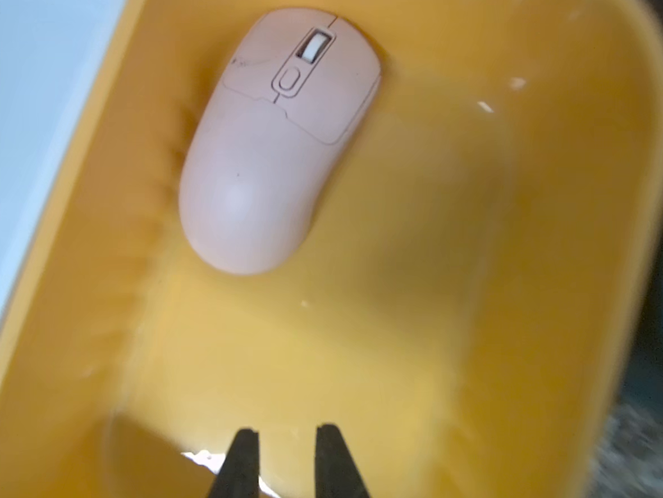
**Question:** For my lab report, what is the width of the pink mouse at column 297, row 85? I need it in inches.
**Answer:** Approx. 2.1 in

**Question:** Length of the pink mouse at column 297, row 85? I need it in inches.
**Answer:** Approx. 4.1 in

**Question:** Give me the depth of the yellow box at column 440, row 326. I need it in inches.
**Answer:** Approx. 6.5 in

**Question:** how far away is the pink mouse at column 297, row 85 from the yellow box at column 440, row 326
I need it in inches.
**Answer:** Approx. 4.4 in

